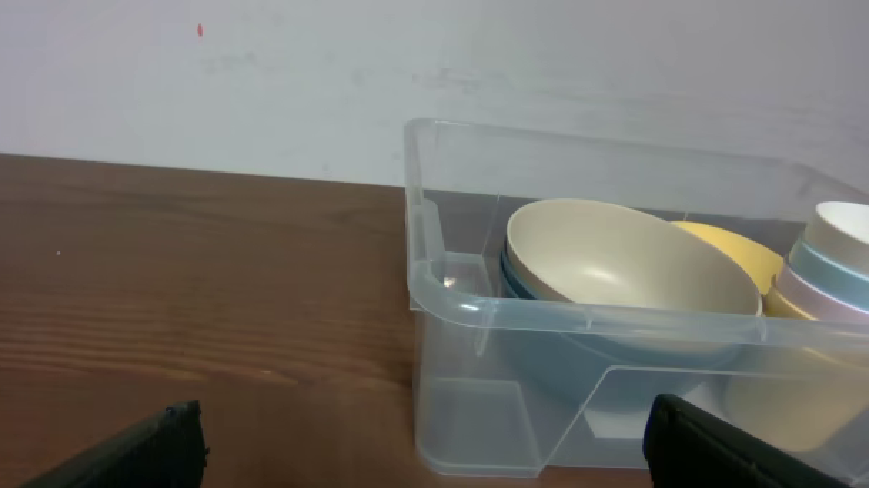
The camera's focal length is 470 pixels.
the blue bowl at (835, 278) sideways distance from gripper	Right by 22.4 cm
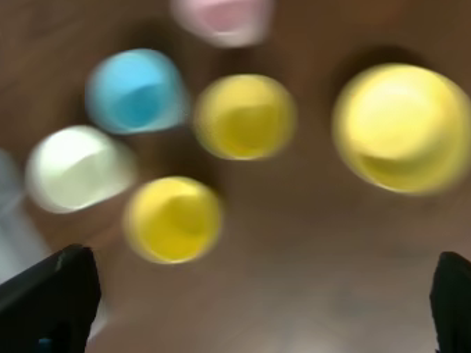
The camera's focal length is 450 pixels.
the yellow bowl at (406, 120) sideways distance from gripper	Right by 15.0 cm
